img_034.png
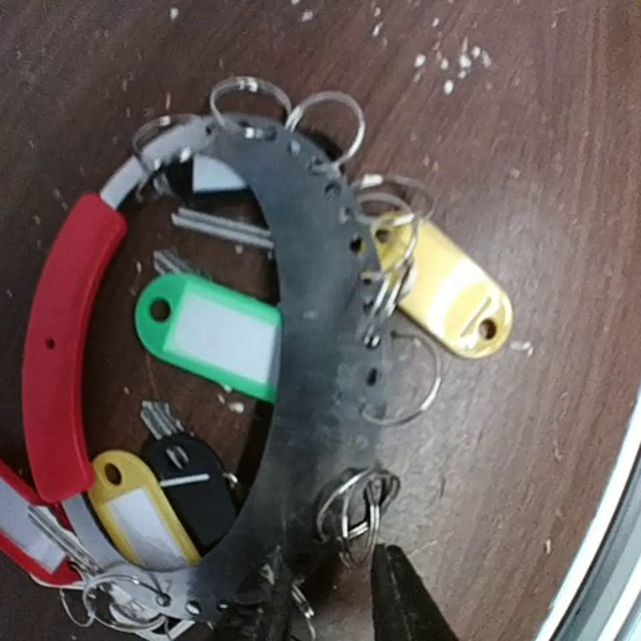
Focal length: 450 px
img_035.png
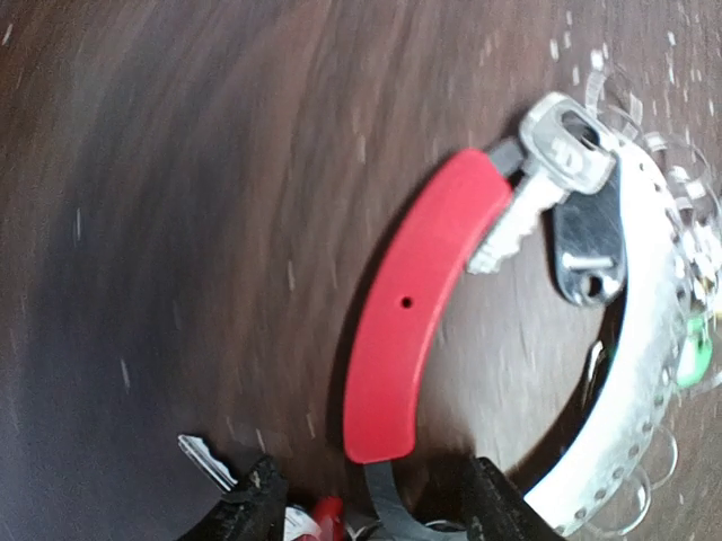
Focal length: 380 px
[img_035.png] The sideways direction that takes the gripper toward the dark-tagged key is right.
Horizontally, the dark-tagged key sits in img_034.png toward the left.
